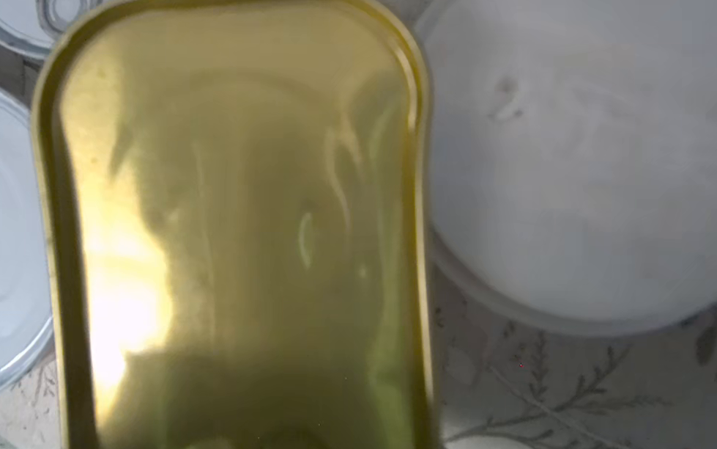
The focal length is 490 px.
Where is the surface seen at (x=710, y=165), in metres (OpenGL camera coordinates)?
(0.055, 0.010, -0.092)

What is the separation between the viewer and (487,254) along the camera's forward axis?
0.092 metres

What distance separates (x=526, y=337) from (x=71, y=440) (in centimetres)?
13.6

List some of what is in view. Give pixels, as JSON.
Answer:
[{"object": "gold-topped tin", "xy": [242, 196]}]

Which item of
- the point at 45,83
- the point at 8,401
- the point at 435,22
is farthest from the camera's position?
the point at 8,401

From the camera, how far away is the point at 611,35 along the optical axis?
0.299 feet

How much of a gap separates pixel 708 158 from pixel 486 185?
0.112ft

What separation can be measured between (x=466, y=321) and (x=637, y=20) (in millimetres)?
98

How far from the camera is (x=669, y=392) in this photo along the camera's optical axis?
170mm

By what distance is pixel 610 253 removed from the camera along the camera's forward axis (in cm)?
9.3

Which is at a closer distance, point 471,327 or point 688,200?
point 688,200

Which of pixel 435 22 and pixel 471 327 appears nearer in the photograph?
pixel 435 22

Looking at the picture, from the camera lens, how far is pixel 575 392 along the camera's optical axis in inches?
6.65

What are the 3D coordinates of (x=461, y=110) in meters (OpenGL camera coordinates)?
(0.017, 0.019, -0.091)

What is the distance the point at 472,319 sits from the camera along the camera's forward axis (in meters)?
0.168

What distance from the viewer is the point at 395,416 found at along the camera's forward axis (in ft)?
0.236

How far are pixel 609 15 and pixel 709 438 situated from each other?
0.131 meters

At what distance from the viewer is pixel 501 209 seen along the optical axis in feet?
0.302
